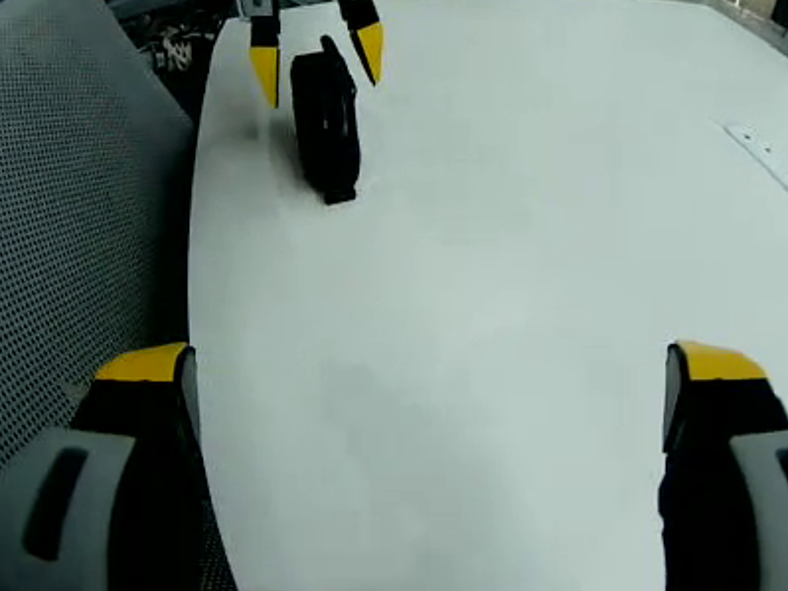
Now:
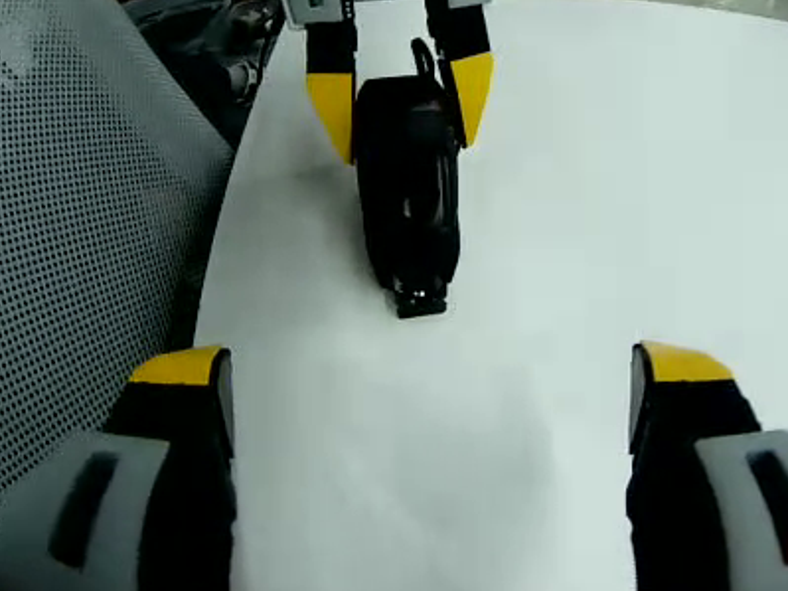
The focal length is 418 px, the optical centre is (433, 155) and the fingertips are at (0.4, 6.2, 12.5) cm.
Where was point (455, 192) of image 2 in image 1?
[358, 114]
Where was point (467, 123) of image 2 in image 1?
[370, 65]
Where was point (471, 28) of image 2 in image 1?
[365, 9]
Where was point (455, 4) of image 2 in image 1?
out of view
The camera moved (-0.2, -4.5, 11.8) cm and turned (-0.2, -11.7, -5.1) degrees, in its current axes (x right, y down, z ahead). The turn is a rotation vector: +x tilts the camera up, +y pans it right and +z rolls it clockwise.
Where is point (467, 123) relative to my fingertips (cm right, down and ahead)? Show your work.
Match in image 1: (370, 65)
Lens distortion: too large to triangulate
Depth by eye ≈ 19.6 cm
Right of the camera = (x − centre x) × depth ÷ focal length = (467 − 433) × 19.6 ÷ 418 = 1.6 cm
Down from the camera = (y − centre y) × depth ÷ focal length = (123 − 155) × 19.6 ÷ 418 = -1.5 cm
Offset = (right, down, depth) − fingertips = (1.6, -1.5, 19.6) − (0.4, 6.2, 12.5) = (1.2, -7.7, 7.1) cm
Between the fingers? no
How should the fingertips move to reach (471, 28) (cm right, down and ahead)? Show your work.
Match in image 1: (365, 9)
Lens distortion: too large to triangulate
Depth by eye ≈ 18.0 cm
Right of the camera ≈ 1.7 cm
Down from the camera ≈ -5.7 cm
Offset = (right, down, depth) − fingertips = (1.7, -5.7, 18.0) − (0.4, 6.2, 12.5) = (1.3, -11.9, 5.5) cm
Between the fingers? no
